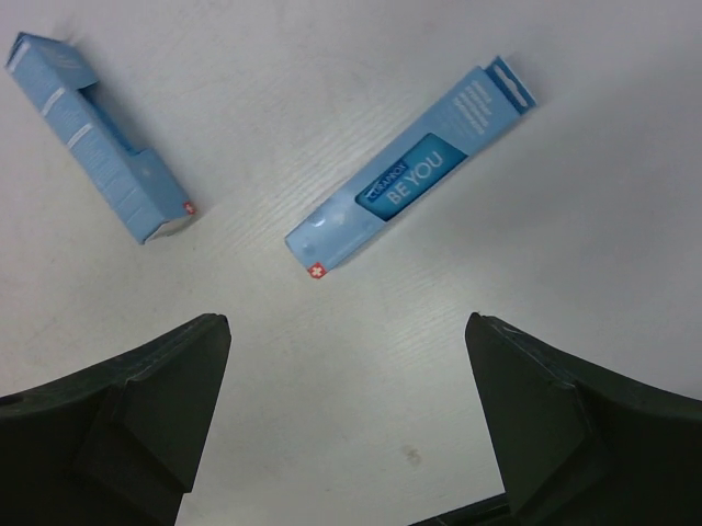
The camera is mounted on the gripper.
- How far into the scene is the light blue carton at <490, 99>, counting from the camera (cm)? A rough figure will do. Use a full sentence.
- Relative to the camera, the light blue carton at <490, 99> sits at a depth of 24 cm.
